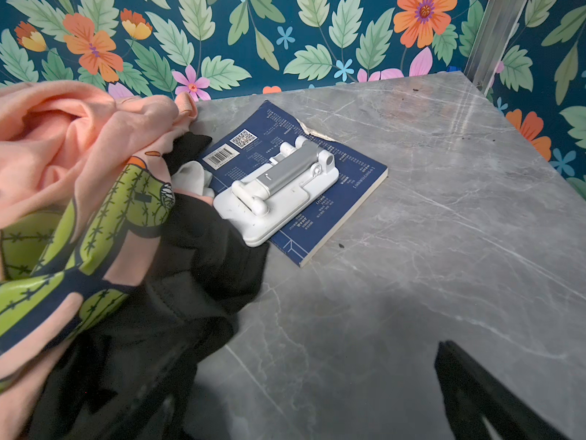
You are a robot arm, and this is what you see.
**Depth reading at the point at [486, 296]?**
It's roughly 16.5 centimetres from the lens.

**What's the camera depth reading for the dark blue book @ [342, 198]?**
Roughly 22.5 centimetres.

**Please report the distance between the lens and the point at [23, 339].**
Close to 12.3 centimetres.

